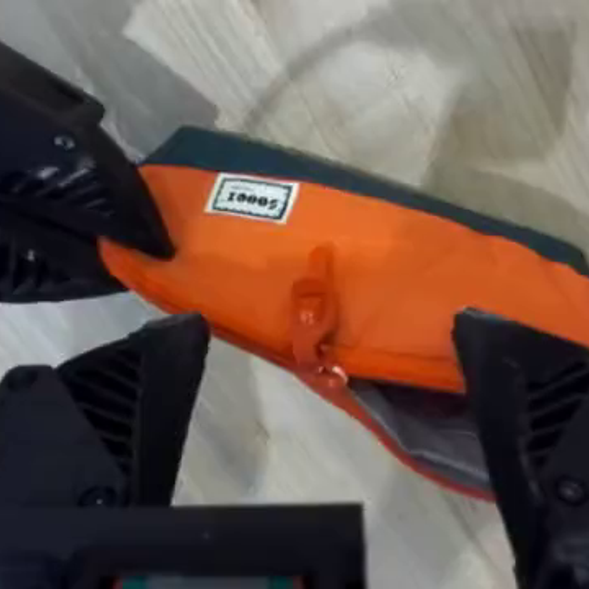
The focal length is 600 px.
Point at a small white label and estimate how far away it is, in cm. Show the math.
Position in the image: (251, 197)
Edge pixels: (212, 191), (293, 204)
Span in pixels = √((293 − 212)² + (204 − 191)²) = 82 px
Actual span ≈ 3.6 cm
Distance = focal length × actual span ÷ span in pixels = 600 × 3.6 ÷ 82 = 26.3 cm
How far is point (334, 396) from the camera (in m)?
0.227
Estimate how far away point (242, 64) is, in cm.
27.5
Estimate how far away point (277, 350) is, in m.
0.224
